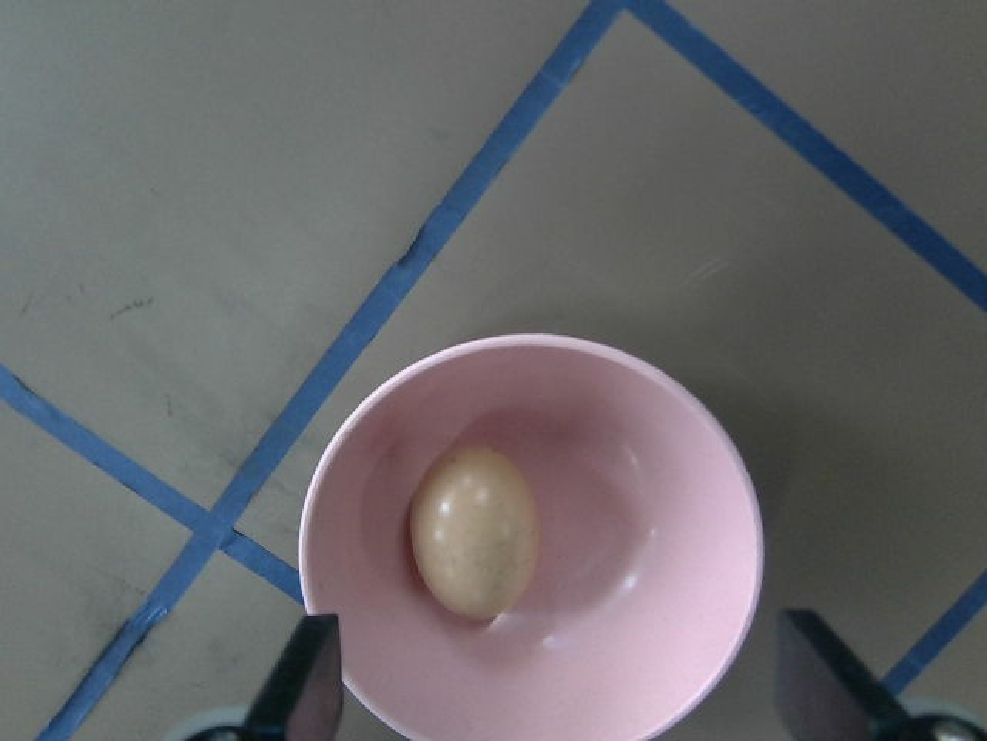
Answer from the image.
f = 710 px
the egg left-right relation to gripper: left
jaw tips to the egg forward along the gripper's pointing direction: 7.7 centimeters
